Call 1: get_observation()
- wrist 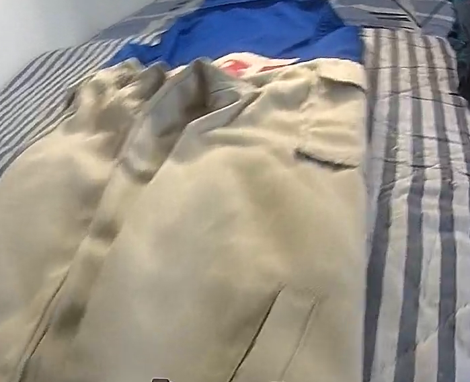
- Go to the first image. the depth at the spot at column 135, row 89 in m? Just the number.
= 0.37
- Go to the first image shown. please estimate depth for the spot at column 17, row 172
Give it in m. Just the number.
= 0.31
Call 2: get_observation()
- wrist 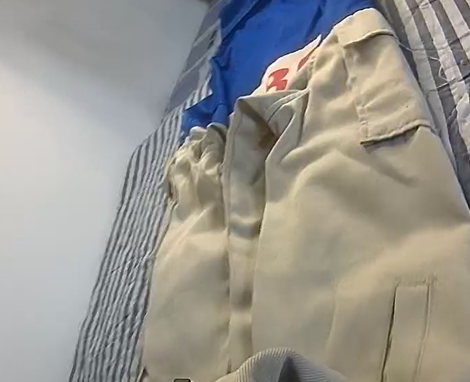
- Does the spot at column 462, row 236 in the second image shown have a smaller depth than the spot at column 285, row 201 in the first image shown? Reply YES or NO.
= YES.
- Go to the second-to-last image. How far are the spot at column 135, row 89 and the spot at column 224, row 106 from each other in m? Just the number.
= 0.09
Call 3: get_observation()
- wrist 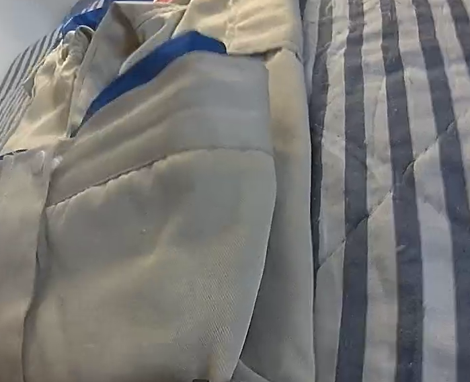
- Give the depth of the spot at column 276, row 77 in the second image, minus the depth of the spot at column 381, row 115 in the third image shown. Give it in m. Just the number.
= 0.24
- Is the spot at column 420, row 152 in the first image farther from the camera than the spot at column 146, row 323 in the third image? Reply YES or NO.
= YES.
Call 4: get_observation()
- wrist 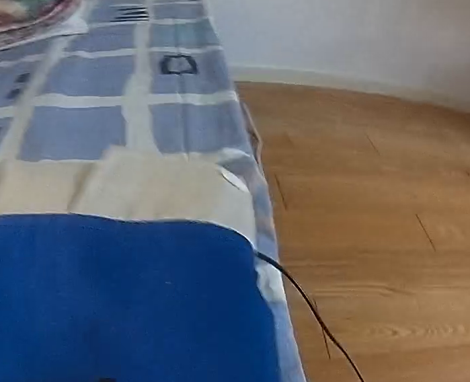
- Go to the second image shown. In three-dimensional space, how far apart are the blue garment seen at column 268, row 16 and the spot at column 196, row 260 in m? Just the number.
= 0.36
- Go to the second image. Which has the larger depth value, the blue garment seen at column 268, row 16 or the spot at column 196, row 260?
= blue garment seen at column 268, row 16
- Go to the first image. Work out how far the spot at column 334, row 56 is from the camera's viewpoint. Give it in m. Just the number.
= 0.39
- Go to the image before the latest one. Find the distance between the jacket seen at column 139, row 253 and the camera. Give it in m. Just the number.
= 0.16
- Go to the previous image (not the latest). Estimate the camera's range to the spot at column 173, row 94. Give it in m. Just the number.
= 0.18
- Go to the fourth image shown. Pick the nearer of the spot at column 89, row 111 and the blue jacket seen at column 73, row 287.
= blue jacket seen at column 73, row 287
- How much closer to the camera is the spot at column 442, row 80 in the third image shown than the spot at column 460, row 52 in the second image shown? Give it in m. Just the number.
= 0.08
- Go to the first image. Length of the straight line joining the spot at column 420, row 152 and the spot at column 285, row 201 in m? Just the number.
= 0.13
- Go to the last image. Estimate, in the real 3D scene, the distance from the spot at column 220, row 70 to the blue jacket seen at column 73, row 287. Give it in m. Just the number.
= 0.51
